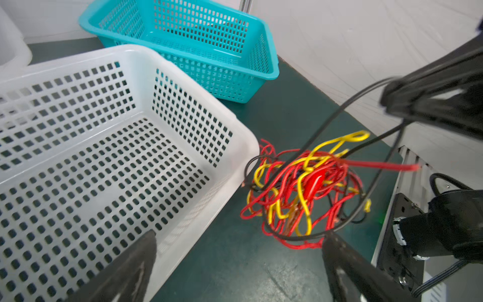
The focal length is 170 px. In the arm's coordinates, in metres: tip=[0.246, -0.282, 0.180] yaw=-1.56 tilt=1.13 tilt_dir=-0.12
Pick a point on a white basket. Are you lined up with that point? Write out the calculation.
White basket: at (126, 152)
Where the gripper would land, going straight down: (203, 265)
Error right in the picture ≈ -0.143 m
Error up in the picture ≈ 0.140 m
Picture right, in the arm's axes = (cos(yaw), sin(yaw)) = (cos(-1.56), sin(-1.56)) = (0.011, -1.000)
Picture up, in the arm's axes = (-sin(yaw), cos(yaw)) = (1.000, 0.011)
Move = error right × picture right + error up × picture up = -0.143 × (0.011, -1.000) + 0.140 × (1.000, 0.011) = (0.138, 0.145) m
Goal = tip + move = (0.246, -0.282) + (0.138, 0.145) = (0.384, -0.137) m
Distance to move = √(0.138² + 0.145²) = 0.200 m
Lined up (within 0.02 m)? 0.200 ≥ 0.02, so no
